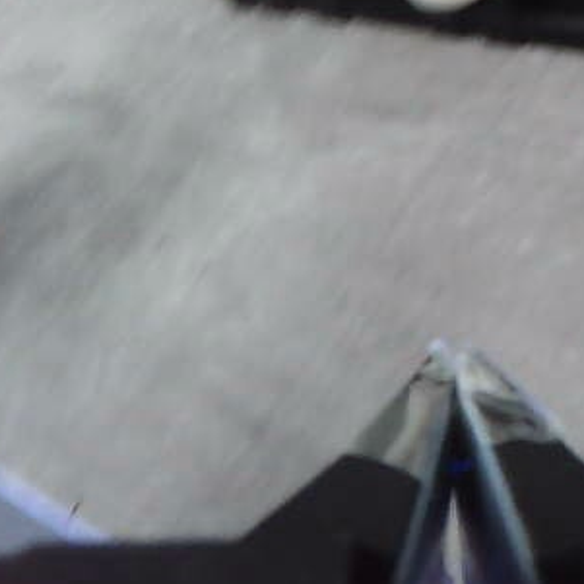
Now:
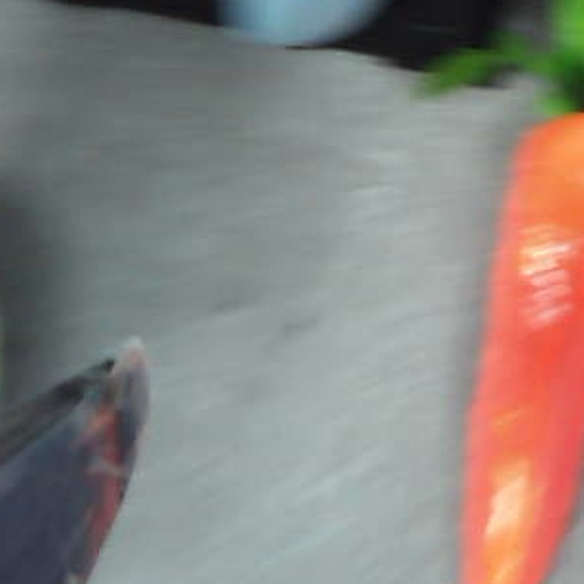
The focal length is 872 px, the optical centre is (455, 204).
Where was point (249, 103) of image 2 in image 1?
out of view
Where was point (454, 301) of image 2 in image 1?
out of view
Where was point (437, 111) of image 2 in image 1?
out of view
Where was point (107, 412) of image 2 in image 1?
on the gripper
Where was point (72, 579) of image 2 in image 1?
on the gripper
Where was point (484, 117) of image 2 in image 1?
out of view
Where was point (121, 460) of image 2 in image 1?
on the gripper
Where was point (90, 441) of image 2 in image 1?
on the gripper
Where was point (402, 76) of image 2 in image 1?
out of view
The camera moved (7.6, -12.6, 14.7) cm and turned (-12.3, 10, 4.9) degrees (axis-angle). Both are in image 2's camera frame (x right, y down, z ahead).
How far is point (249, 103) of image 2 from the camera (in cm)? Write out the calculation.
In image 1: out of view, so can't triangulate
Depth ≈ 30.7 cm
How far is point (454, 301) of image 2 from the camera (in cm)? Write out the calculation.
In image 1: out of view, so can't triangulate
Depth ≈ 26.8 cm
